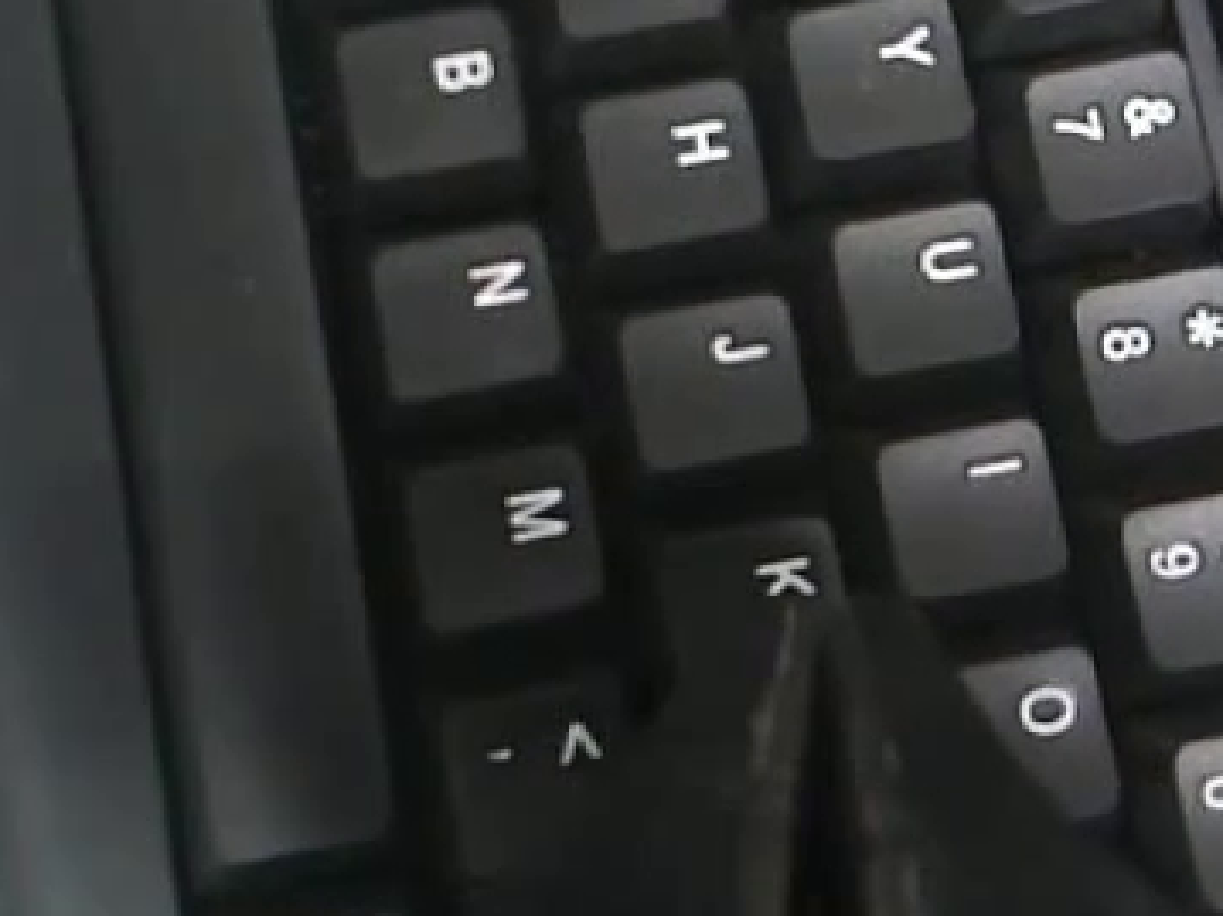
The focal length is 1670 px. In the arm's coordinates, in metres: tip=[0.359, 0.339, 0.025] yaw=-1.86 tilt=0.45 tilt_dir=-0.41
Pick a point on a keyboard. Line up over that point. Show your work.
Keyboard: at (563, 117)
Going straight down, the gripper lands at: (800, 766)
Error right in the image ≈ -0.021 m
Error up in the image ≈ 0.054 m
Image right, in the arm's axes = (cos(yaw), sin(yaw)) = (cos(-1.86), sin(-1.86)) = (-0.285, -0.958)
Image up, in the arm's axes = (-sin(yaw), cos(yaw)) = (0.958, -0.285)
Move = error right × image right + error up × image up = -0.021 × (-0.285, -0.958) + 0.054 × (0.958, -0.285) = (0.058, 0.005) m
Target = tip + move = (0.359, 0.339) + (0.058, 0.005) = (0.417, 0.344) m
Distance to move = √(0.058² + 0.005²) = 0.058 m
Lined up to begin with (within 0.02 m)? 0.058 ≥ 0.02, so no
